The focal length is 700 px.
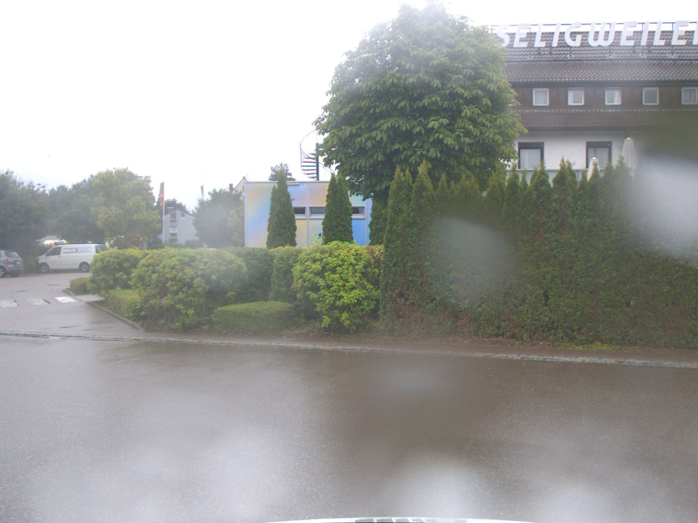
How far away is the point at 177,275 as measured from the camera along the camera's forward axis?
14.7m

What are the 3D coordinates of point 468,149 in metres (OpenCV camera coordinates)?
(2.81, -2.51, 16.40)

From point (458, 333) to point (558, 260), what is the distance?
2.17m

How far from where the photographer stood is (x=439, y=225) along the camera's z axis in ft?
41.6

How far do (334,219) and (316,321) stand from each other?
36.5 feet

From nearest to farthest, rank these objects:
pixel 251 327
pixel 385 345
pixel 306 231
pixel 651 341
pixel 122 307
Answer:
pixel 651 341 < pixel 385 345 < pixel 251 327 < pixel 122 307 < pixel 306 231

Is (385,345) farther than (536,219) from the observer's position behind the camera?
Yes

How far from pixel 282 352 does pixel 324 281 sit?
2.02 metres

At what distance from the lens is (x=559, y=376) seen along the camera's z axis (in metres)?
11.8

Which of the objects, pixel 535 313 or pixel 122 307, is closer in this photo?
pixel 535 313

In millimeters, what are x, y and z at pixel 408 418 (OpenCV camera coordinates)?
(1083, 2693, 12650)

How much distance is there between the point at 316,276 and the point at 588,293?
498 centimetres

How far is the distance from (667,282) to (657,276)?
0.59 feet

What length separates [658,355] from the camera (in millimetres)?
10929

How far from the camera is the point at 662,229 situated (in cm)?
1118

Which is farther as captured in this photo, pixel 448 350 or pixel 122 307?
pixel 122 307

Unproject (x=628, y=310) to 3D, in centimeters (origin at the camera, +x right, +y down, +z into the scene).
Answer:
(458, 78, 1140)

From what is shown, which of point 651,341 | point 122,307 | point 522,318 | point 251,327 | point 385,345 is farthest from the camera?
point 122,307

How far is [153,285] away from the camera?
15.4m

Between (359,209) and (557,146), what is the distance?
10.2m

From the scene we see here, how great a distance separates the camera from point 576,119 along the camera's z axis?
32.6m

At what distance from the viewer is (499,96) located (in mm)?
17464

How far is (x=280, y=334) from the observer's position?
45.8 feet
